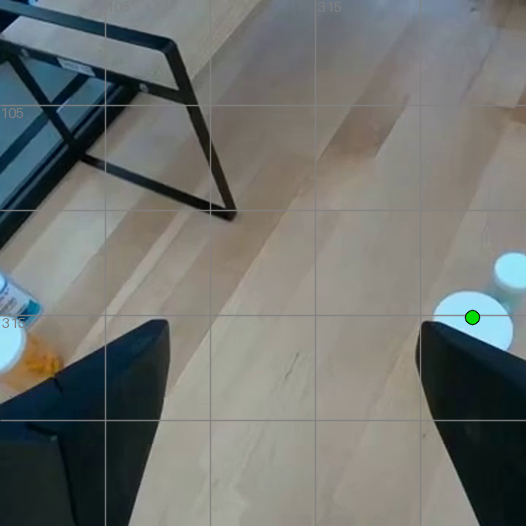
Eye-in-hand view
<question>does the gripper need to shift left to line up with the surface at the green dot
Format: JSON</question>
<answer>{"value": false}</answer>
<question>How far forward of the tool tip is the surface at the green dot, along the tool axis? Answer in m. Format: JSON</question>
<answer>{"value_m": 0.162}</answer>
